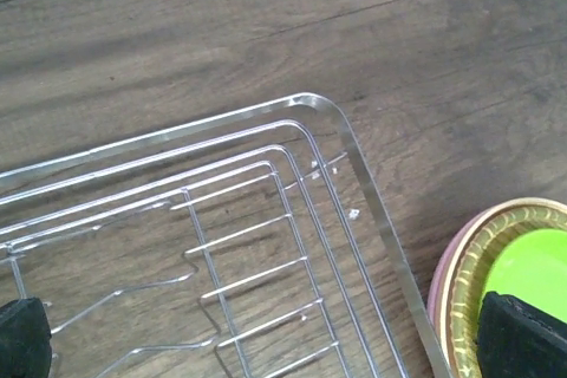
how far left-right is the small bowl @ [508, 220] relative to the hand
I need it in cm.
Answer: That's 18.4 cm to the right.
How far from the camera would you say the small bowl @ [508, 220] is? I need it in cm.
Answer: Roughly 34.3 cm from the viewpoint.
